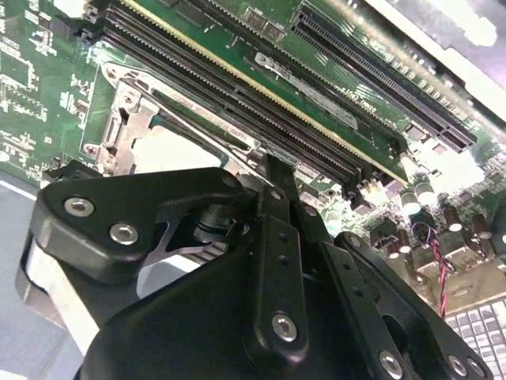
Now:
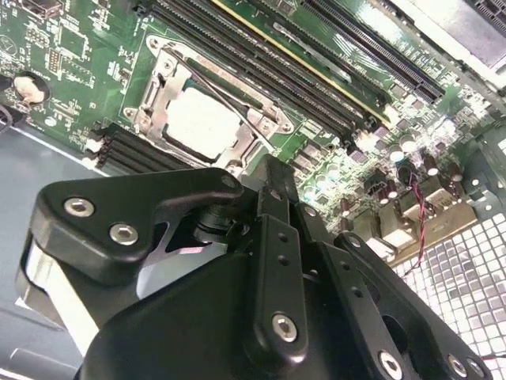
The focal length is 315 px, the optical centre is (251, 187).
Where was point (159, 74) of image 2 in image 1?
[120, 108]
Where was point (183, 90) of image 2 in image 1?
[149, 128]
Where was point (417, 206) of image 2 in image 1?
[435, 262]
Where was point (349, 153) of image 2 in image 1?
[353, 207]
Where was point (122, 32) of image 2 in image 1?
[73, 58]
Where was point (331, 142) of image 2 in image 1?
[331, 188]
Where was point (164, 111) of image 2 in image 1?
[130, 150]
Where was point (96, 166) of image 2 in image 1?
hidden
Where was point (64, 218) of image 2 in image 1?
on the gripper
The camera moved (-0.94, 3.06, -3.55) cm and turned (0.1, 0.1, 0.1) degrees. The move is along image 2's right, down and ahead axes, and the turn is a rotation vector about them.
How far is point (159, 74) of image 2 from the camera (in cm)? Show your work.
In image 1: (120, 108)
Lens distortion: small
Without the rotation = (120, 108) rotated by (-0.1, -0.1, -0.1) degrees = (119, 109)
Disparity in x = 119 - 159 = -40 px
Pixels from centre = 119 - 251 = -132 px
Depth = (focal length * move right - pixels from centre * move ahead) / disparity = (315 * (-0.94) - (-132) * (-3.55)) / (-40) = (-296.1 - 468.6) / (-40) = -764.7 / (-40) = 19.1 cm
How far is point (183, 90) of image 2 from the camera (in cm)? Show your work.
In image 1: (149, 128)
Lens distortion: small
Without the rotation = (149, 128) rotated by (-0.1, -0.1, -0.1) degrees = (148, 129)
Disparity in y = 129 - 90 = 39 px
Pixels from centre = 129 - 187 = -58 px
Depth = (focal length * move down - pixels from centre * move ahead) / disparity = (315 * 3.06 - (-58) * (-3.55)) / 39 = (963.9 - 205.9) / 39 = 758 / 39 = 19.4 cm
